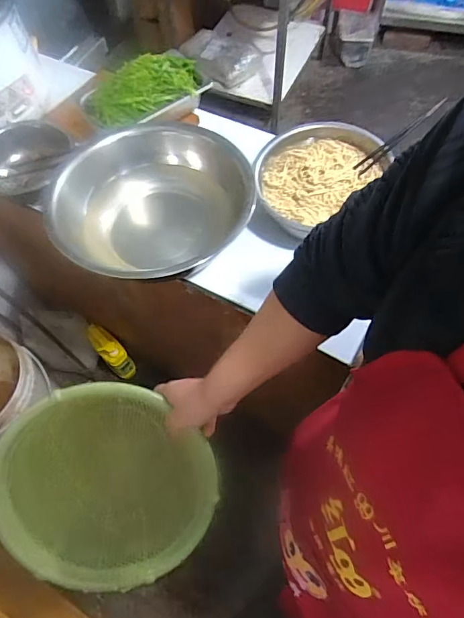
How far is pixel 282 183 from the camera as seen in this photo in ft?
2.617

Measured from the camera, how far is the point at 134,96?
87.9cm

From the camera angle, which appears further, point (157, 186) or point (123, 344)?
point (123, 344)

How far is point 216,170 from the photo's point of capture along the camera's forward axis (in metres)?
0.787

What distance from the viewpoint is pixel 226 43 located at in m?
2.114

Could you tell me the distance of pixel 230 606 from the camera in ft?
4.098

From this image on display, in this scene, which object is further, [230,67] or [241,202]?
[230,67]

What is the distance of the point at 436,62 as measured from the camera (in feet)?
7.563

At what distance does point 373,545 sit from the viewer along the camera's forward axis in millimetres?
389

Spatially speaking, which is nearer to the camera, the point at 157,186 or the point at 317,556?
the point at 317,556

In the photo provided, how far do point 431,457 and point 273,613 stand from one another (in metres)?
1.198

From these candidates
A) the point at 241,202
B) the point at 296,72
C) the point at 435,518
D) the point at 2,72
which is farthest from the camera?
the point at 296,72

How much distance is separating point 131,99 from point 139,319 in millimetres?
576

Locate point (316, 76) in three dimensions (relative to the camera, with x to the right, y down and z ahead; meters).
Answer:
(0.447, -1.238, 2.373)

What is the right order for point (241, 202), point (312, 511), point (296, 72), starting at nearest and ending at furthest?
point (312, 511) < point (241, 202) < point (296, 72)

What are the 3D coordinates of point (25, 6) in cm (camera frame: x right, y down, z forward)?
(-61.2, -89.6, 132.2)

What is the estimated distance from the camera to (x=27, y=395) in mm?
1212

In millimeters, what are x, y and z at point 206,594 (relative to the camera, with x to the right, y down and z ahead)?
(-73, 802, 1255)

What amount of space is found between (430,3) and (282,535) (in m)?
2.696

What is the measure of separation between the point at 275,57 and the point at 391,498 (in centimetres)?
222.4

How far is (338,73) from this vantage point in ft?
7.802

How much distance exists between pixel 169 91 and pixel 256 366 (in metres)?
0.643

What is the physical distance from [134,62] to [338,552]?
2.949ft
